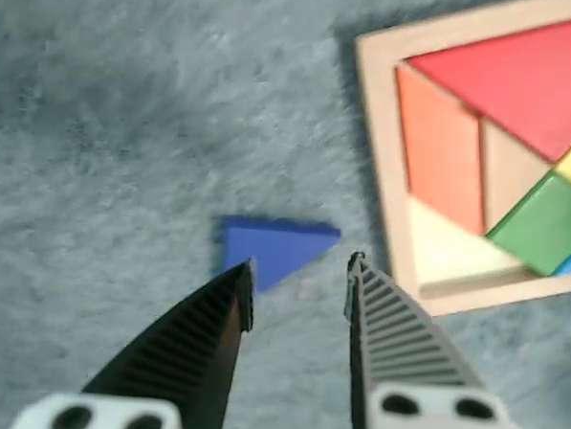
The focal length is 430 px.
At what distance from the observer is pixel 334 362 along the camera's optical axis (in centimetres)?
21.3

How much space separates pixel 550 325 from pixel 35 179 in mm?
232

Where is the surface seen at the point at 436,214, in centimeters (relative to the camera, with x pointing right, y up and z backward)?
(6.1, 0.0, -17.4)

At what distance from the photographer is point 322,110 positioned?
15.9cm

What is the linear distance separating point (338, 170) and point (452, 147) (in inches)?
1.66

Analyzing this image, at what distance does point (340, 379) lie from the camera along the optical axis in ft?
0.71

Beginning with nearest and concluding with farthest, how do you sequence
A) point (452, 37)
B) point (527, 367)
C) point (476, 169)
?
point (452, 37) < point (476, 169) < point (527, 367)

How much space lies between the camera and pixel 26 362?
0.704ft

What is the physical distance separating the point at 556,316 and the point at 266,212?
140 millimetres

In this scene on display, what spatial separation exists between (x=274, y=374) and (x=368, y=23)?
0.16 m

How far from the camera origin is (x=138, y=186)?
0.17 metres

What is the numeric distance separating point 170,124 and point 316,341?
0.393ft

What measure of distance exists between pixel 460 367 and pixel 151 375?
0.197 feet

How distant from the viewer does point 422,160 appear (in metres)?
0.16

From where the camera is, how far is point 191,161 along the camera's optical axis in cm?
16.7

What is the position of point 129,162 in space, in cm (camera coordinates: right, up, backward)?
(-6.1, 2.0, -16.8)

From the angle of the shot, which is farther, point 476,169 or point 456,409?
point 476,169

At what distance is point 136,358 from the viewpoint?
87 mm

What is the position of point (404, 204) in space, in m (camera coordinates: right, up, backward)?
(0.046, 0.004, -0.170)

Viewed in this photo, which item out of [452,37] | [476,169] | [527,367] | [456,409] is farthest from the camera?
[527,367]

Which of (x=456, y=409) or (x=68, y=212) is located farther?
(x=68, y=212)

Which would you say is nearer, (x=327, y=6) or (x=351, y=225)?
(x=327, y=6)

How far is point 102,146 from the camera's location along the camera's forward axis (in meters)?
0.17
